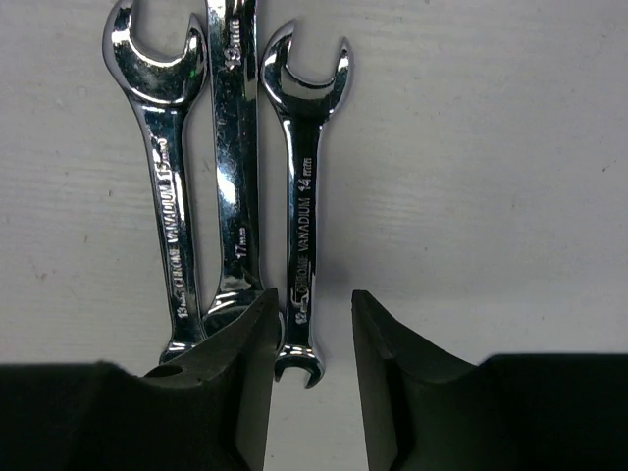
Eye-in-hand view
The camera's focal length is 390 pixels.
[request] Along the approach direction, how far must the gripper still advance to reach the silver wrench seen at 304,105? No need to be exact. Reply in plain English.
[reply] Roughly 36 millimetres ahead of the tips.
